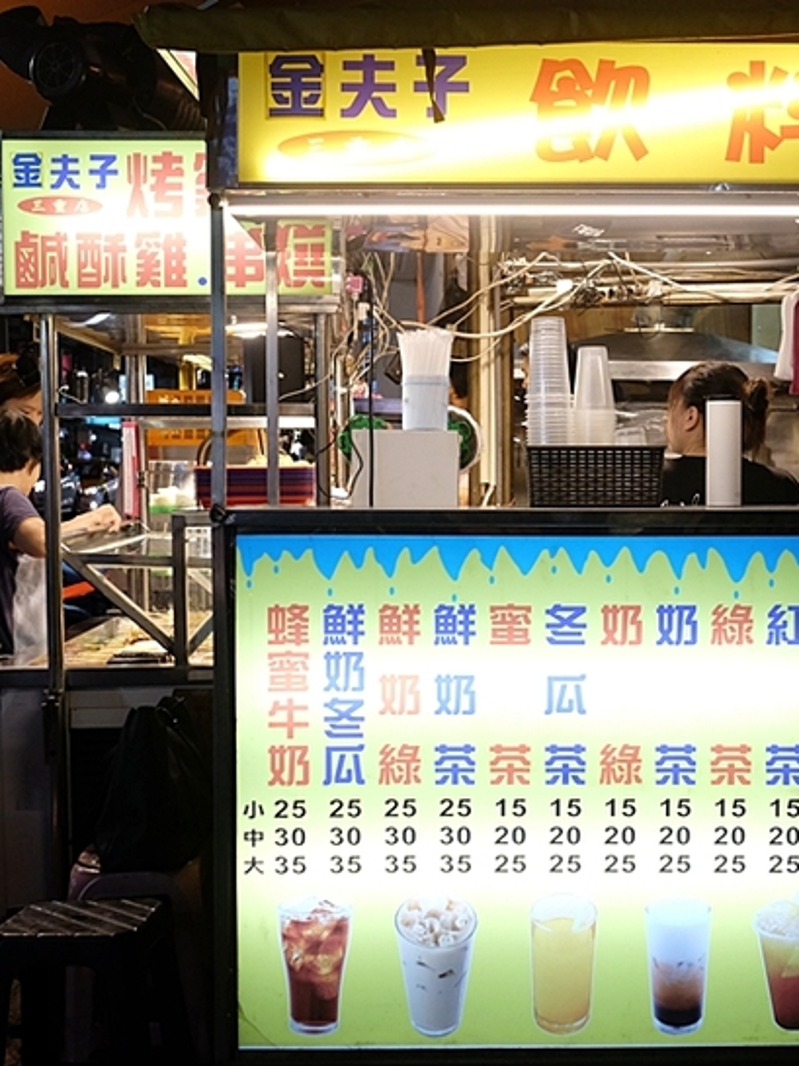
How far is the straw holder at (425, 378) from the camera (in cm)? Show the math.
Edges: (425, 327), (425, 430)
True size: about 20.6 cm
Size in pixels = 430 - 327 = 103 px
Focal length: about 1610 px
Depth = focal length * true size / size in pixels = 1610 * 20.6 / 103 = 322.0 cm
